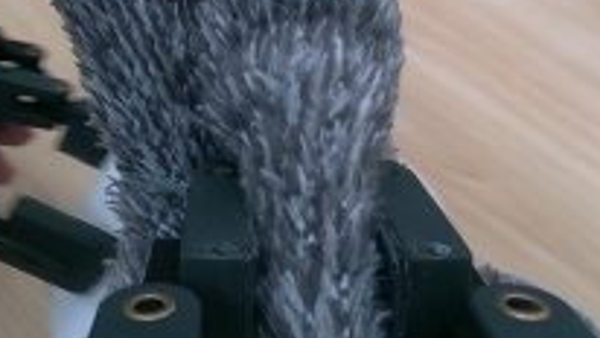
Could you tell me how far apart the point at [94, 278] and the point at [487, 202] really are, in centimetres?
19.6 cm
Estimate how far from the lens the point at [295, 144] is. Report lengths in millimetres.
84 mm
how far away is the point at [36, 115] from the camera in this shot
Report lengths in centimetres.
23.1 cm
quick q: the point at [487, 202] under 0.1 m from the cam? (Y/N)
N
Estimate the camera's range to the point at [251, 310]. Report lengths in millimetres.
78 mm
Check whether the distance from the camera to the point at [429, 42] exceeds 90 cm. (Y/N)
N
